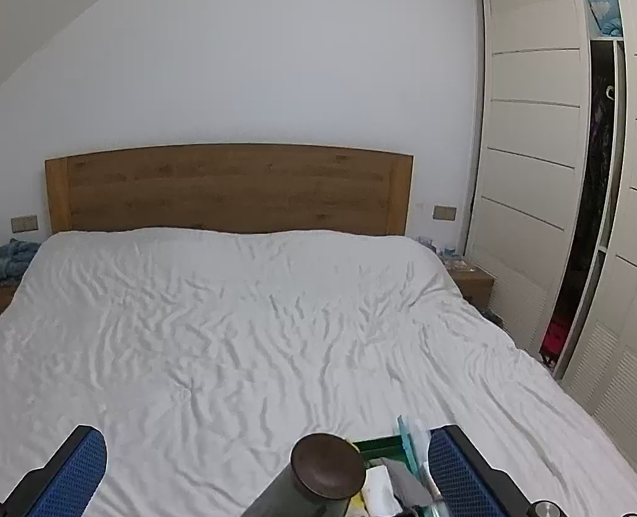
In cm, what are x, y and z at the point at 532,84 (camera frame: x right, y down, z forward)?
(110.2, -91.5, 154.7)

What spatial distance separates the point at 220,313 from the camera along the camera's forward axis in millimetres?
1090

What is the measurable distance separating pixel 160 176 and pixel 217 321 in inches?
35.44

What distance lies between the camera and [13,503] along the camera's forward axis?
0.169 feet

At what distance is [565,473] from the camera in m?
0.57

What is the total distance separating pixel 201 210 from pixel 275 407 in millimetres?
1192

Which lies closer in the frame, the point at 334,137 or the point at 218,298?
the point at 218,298

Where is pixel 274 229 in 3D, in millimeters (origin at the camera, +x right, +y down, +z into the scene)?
(-210, -143, 1821)

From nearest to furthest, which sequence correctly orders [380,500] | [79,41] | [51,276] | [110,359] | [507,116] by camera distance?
[380,500] → [110,359] → [51,276] → [79,41] → [507,116]

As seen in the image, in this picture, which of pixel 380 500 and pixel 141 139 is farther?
pixel 141 139

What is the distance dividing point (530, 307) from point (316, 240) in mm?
1117

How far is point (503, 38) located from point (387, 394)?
1.99 meters

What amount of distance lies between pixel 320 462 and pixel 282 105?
165.7 centimetres

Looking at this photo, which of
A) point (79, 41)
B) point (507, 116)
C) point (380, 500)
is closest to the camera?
point (380, 500)

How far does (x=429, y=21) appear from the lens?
5.759 ft

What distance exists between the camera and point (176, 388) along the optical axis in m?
0.75

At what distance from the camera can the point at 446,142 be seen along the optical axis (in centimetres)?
199.8

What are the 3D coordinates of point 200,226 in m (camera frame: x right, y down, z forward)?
(-0.547, -0.161, 1.715)

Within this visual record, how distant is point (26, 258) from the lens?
1.40 meters

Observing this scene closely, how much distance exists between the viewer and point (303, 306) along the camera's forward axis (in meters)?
1.18

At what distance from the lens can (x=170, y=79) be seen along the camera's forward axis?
1519 mm

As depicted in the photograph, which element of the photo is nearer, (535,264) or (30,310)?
(30,310)

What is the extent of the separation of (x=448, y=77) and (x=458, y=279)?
1.12 m
